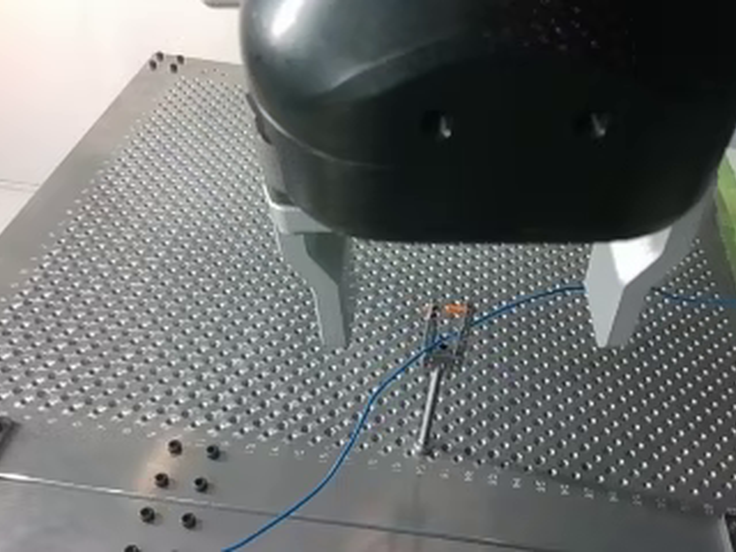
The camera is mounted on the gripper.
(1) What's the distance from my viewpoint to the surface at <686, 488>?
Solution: 0.565m
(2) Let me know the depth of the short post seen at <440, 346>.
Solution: 0.503m
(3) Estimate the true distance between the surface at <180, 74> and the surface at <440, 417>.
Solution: 0.685m
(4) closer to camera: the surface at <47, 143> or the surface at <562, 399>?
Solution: The surface at <562, 399>
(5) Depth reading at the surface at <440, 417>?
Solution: 0.607m
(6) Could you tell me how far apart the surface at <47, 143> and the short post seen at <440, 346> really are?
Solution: 1.583m
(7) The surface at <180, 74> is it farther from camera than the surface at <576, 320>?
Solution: Yes
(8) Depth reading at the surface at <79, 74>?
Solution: 1.646m
